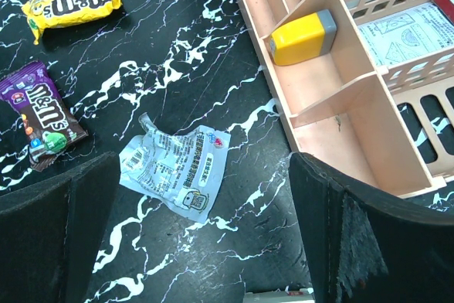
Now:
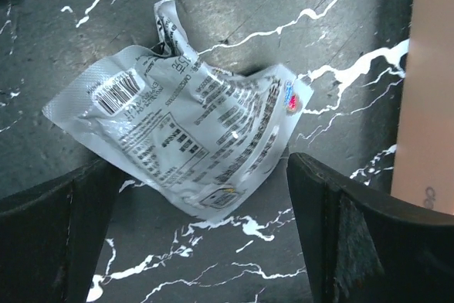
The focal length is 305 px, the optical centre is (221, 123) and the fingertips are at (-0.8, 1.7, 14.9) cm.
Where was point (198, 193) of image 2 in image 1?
[178, 196]
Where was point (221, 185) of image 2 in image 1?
[189, 189]
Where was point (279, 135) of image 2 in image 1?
[214, 159]
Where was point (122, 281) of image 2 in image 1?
[154, 276]
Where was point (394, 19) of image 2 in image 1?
[261, 92]
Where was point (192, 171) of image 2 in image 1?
[170, 182]
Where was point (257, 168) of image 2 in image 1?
[208, 178]
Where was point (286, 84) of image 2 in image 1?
[208, 133]
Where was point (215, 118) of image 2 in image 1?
[171, 153]
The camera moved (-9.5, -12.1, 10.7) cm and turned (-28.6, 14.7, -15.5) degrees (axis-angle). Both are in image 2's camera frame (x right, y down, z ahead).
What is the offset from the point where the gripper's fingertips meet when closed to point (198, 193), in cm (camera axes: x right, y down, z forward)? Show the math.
Match in image 1: (178, 196)
Lens distortion: small
With the camera's turn undone = (178, 196) rotated by (28.6, -14.7, 15.5) degrees = (93, 14)
Disparity in y = 14 − 193 = -179 px
Pixels from centre = 14 − 123 = -109 px
Depth = (focal length × move down − pixels from centre × move ahead) / disparity = (305 × (-12.1) − (-109) × 10.7) / (-179) = (-3690.5 − (-1166.3)) / (-179) = -2524.2 / (-179) = 14.1 cm
Right of the camera = (x − centre x) × depth / focal length = (198 − 221) × 14.1 / 305 = -1.1 cm
Down from the camera = (y − centre y) × depth / focal length = (193 − 123) × 14.1 / 305 = 3.2 cm
Offset = (right, down, depth) − fingertips = (-1.1, 3.2, 14.1) − (-0.8, 1.7, 14.9) = (-0.3, 1.5, -0.8) cm
Between the fingers? yes
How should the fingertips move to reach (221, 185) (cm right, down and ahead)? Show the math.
Match in image 1: (189, 189)
Lens distortion: small
With the camera's turn undone = (189, 189) rotated by (28.6, -14.7, 15.5) degrees = (107, 9)
Disparity in y = 9 − 185 = -176 px
Pixels from centre = 9 − 123 = -114 px
Depth = (focal length × move down − pixels from centre × move ahead) / disparity = (305 × (-12.1) − (-114) × 10.7) / (-176) = (-3690.5 − (-1219.8)) / (-176) = -2470.7 / (-176) = 14.0 cm
Right of the camera = (x − centre x) × depth / focal length = (221 − 221) × 14.0 / 305 = 0.0 cm
Down from the camera = (y − centre y) × depth / focal length = (185 − 123) × 14.0 / 305 = 2.8 cm
Offset = (right, down, depth) − fingertips = (0.0, 2.8, 14.0) − (-0.8, 1.7, 14.9) = (0.8, 1.1, -0.9) cm
Between the fingers? yes
